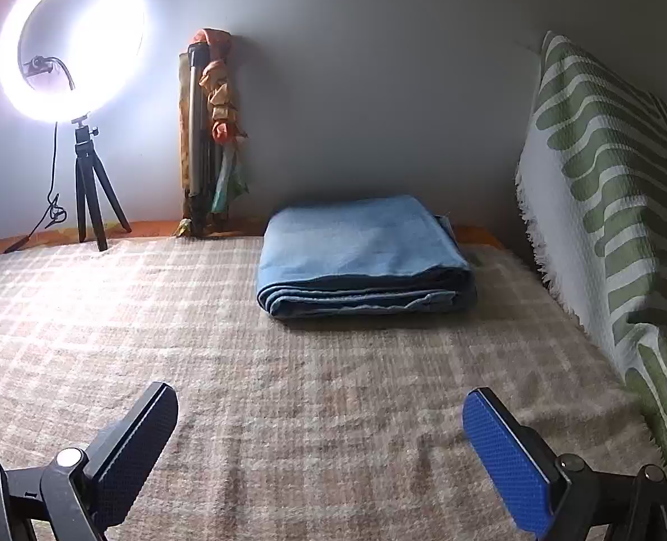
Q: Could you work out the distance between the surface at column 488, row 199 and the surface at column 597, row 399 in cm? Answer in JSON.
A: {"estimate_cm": 44.5}
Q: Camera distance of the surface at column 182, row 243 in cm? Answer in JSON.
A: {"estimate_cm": 47.3}
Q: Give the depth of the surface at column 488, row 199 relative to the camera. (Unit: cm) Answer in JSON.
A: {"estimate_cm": 62.2}
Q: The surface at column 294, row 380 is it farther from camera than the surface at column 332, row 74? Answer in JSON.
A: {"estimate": false}
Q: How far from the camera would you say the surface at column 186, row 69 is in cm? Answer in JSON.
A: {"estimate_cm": 40.9}
